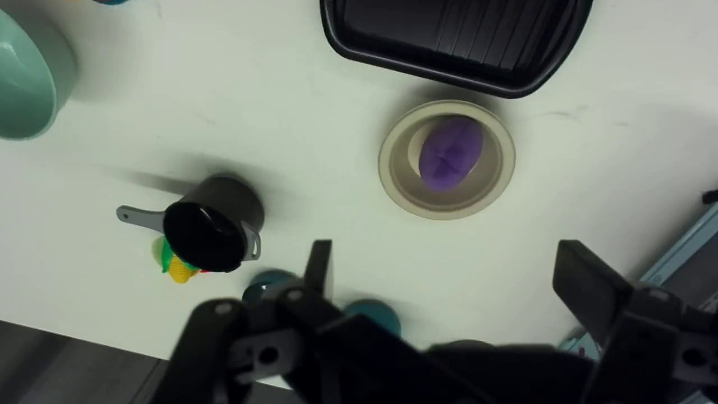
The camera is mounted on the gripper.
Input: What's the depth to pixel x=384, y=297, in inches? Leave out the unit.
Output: 26.6
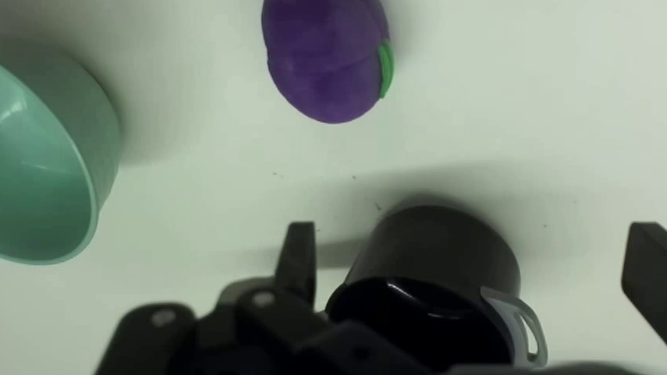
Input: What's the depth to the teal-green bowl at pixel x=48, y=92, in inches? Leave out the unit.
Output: 13.3
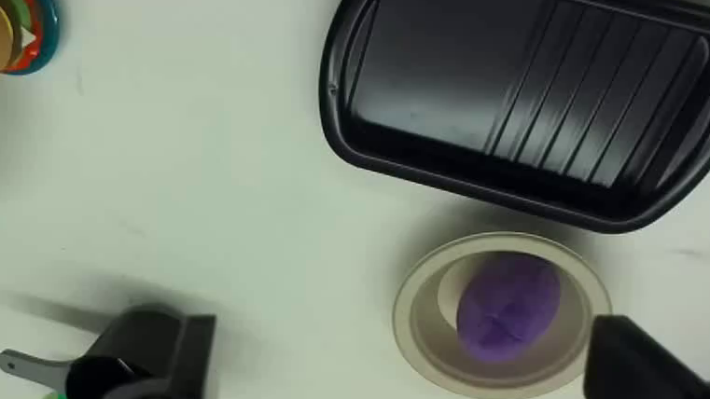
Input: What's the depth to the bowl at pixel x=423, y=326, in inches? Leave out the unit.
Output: 22.1
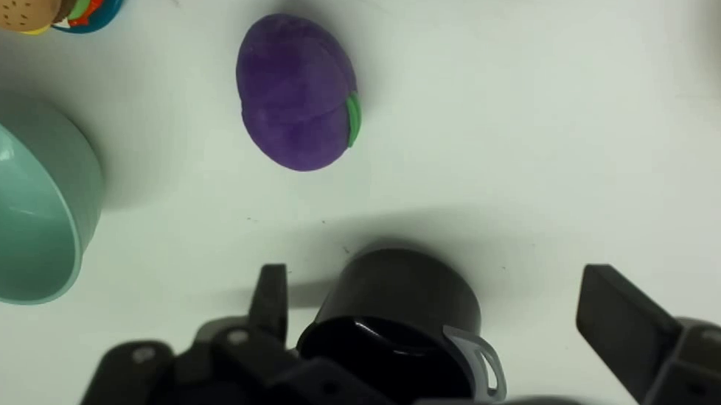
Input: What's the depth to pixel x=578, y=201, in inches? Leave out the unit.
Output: 13.6
